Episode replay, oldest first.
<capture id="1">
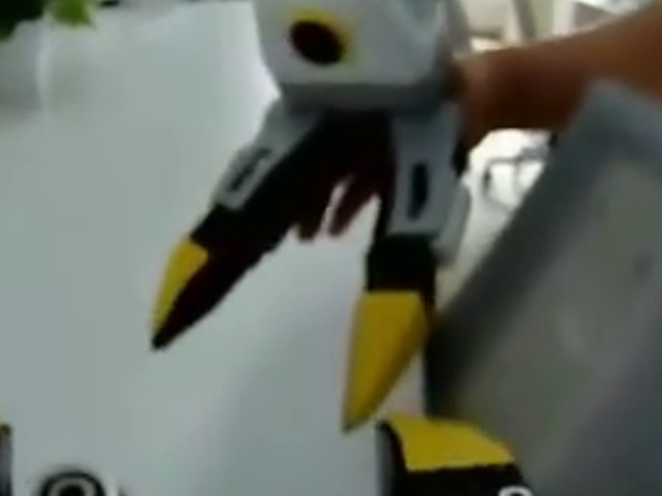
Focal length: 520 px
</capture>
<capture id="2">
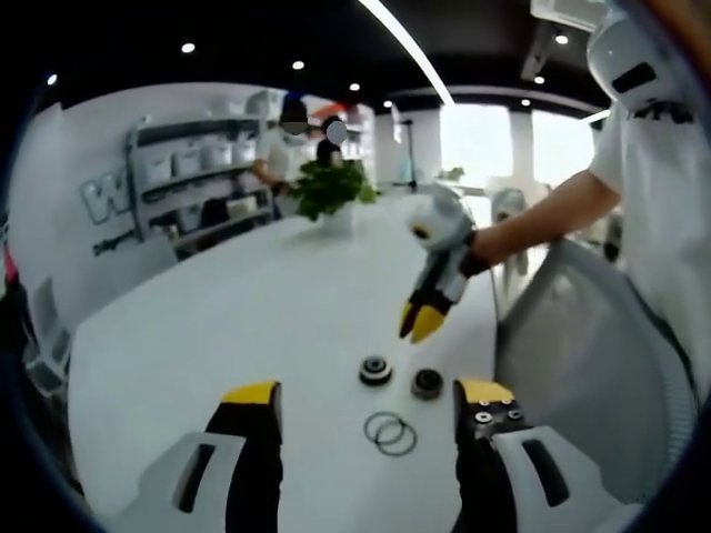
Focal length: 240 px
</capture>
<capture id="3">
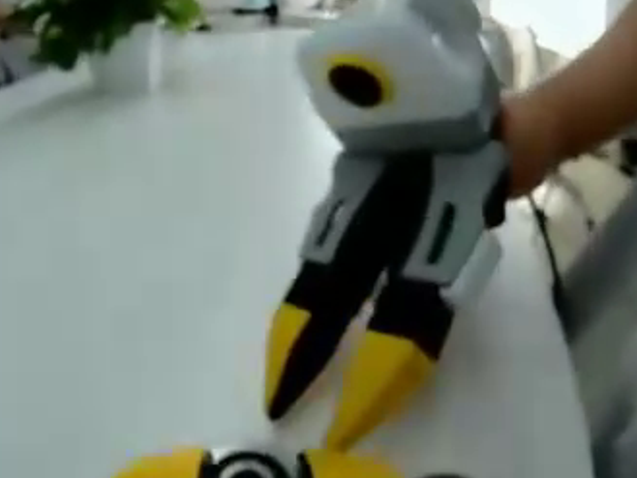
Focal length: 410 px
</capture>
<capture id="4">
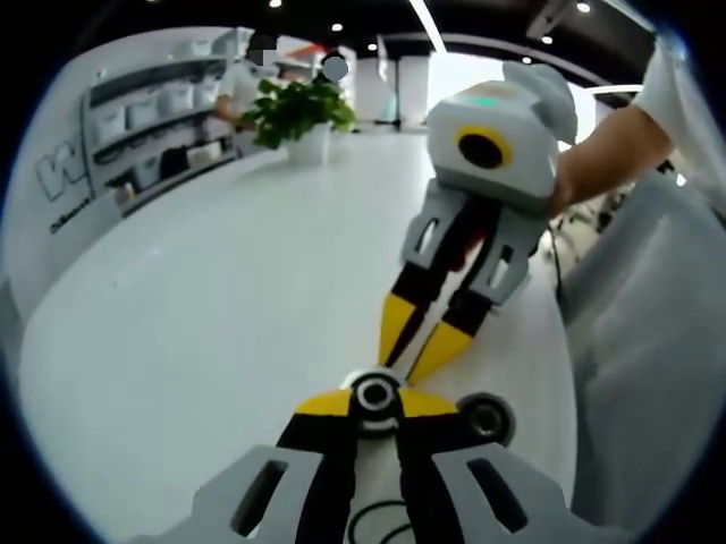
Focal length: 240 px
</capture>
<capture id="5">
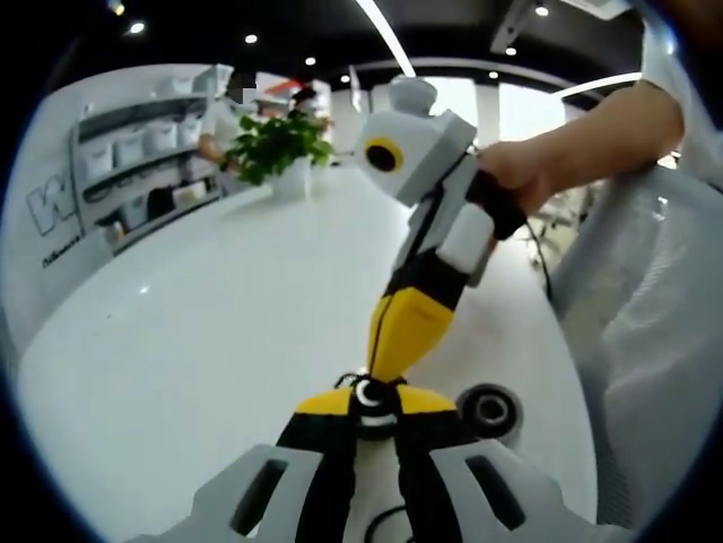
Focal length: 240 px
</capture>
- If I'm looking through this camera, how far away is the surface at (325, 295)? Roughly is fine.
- Somewhere near 24cm.
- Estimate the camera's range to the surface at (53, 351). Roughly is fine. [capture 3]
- Roughly 18cm.
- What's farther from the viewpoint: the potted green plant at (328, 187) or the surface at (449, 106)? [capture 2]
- I think the surface at (449, 106).
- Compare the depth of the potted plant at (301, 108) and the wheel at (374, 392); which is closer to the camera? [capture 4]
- I'd say the wheel.
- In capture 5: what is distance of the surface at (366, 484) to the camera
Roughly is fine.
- That's 9cm.
